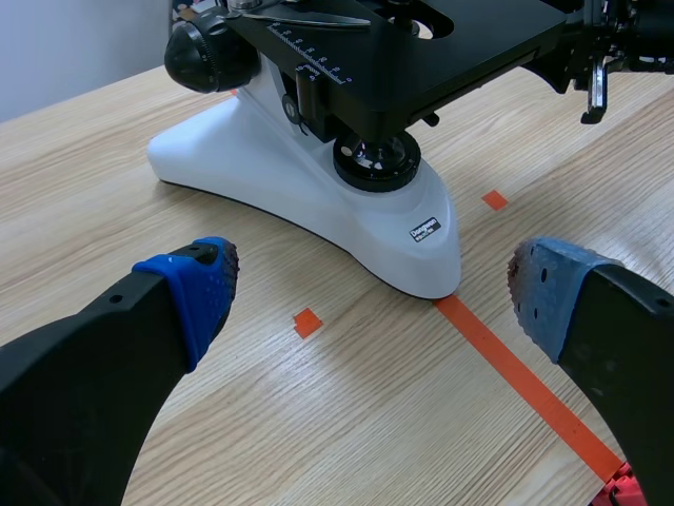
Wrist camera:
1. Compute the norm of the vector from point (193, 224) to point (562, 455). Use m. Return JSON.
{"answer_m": 0.334}
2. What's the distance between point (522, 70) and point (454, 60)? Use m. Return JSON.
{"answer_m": 0.385}
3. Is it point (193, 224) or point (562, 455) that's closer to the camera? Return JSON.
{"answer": "point (562, 455)"}
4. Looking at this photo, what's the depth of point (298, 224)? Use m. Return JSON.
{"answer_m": 0.343}
